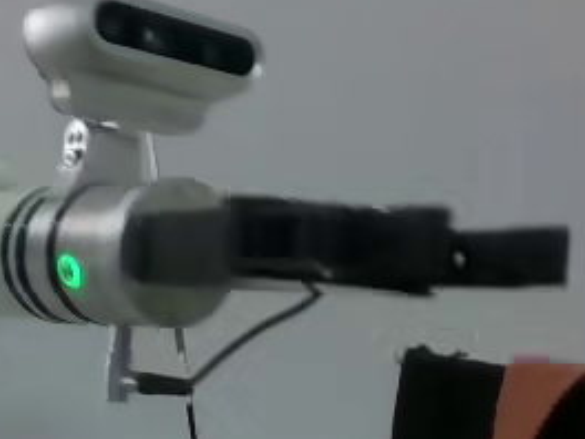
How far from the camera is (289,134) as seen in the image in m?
0.812

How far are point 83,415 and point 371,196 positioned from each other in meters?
0.219

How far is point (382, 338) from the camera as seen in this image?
0.821m

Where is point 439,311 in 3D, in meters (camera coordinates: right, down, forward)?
(0.090, 0.057, 0.828)

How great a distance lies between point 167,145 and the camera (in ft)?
2.624

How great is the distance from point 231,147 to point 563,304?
0.228 m

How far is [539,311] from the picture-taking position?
83.8cm

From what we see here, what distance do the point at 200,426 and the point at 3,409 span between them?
0.390 ft

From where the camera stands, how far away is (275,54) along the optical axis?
0.811 m

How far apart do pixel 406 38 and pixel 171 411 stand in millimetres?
265

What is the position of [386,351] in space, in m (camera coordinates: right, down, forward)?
(0.058, 0.081, 0.822)

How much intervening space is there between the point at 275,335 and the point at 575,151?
21.5cm

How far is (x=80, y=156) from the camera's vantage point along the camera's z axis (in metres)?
0.516

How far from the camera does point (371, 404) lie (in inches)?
32.28

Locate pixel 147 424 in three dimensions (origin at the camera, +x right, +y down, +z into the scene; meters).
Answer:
(-0.087, 0.123, 0.798)

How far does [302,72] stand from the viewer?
0.814 metres

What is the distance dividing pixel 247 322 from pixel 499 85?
0.210 metres

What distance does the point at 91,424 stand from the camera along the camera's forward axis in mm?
792
